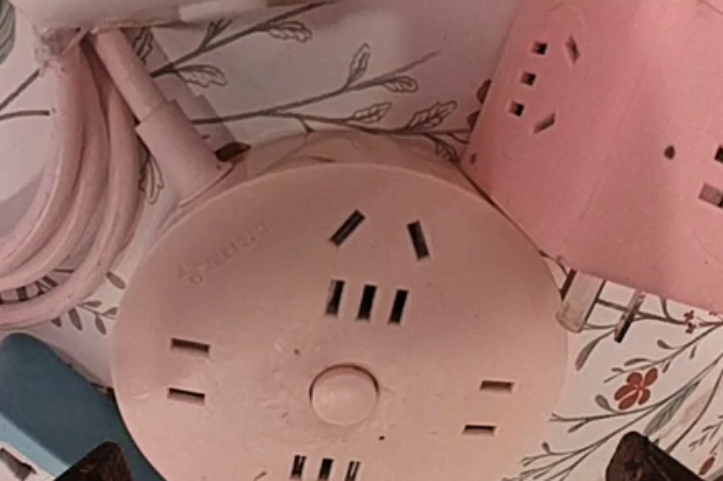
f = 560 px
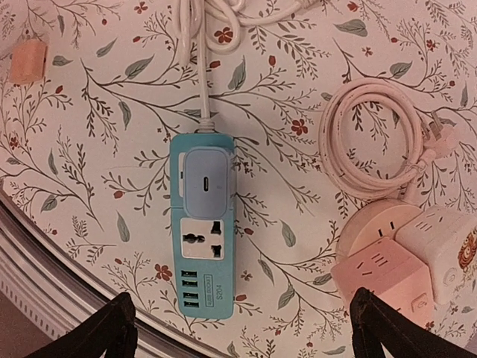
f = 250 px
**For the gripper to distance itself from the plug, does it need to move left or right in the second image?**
left

